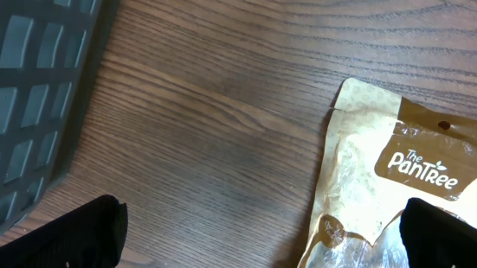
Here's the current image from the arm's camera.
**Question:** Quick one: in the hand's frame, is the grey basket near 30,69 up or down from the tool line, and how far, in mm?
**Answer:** 27 millimetres up

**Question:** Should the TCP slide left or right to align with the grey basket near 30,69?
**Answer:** left

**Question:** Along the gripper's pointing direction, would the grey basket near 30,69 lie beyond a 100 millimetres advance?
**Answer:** no

